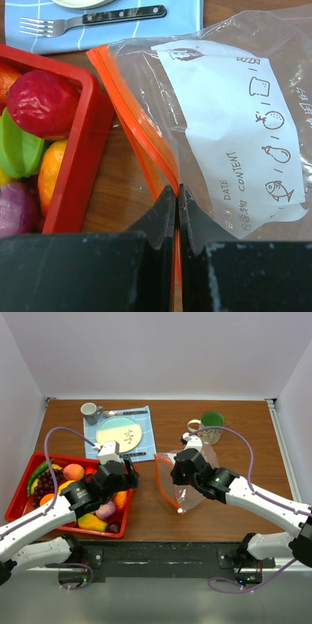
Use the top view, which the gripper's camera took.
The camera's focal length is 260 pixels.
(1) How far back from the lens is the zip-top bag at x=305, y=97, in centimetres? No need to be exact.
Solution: 24 cm.
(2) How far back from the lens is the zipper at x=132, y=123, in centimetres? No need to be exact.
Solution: 13 cm.
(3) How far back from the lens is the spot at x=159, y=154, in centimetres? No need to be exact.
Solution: 12 cm.
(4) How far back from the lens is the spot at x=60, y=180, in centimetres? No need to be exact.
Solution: 28 cm.
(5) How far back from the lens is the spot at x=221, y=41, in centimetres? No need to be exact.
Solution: 28 cm.
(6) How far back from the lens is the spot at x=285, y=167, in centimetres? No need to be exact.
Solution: 21 cm.
